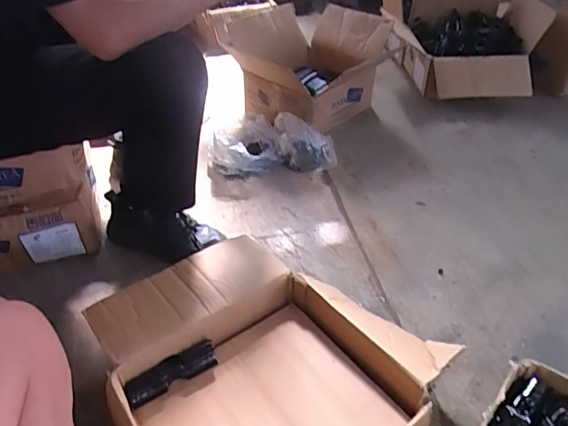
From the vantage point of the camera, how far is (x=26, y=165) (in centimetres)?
89.0

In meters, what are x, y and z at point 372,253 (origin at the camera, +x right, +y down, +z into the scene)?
(0.189, 0.086, 1.017)

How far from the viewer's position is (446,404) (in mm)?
749

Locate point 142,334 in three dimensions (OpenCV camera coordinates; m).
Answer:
(-0.200, 0.171, 0.675)

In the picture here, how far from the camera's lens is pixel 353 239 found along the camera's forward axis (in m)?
1.05

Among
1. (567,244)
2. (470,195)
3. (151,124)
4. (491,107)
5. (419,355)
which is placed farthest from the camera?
(491,107)

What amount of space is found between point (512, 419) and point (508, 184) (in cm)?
71.4

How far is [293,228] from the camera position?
3.506ft

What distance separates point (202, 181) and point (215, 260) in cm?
35.7

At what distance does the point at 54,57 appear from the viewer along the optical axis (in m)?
0.77

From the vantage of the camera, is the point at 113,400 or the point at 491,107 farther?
the point at 491,107

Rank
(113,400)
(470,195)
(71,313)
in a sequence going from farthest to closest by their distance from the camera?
(470,195) → (71,313) → (113,400)

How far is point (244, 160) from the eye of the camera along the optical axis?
1187 millimetres

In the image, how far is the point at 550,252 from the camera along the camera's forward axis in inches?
39.72

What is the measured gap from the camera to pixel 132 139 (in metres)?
0.86

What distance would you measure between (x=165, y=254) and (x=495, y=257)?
689 mm

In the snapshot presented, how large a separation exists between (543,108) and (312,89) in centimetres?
72.5

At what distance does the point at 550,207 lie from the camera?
3.652 feet

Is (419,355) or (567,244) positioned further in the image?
(567,244)

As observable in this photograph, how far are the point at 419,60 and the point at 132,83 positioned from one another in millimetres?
1164

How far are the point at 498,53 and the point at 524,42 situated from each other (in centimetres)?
8.4

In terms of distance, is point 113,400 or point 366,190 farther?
point 366,190

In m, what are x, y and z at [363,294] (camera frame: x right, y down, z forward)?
(0.152, 0.157, 0.917)
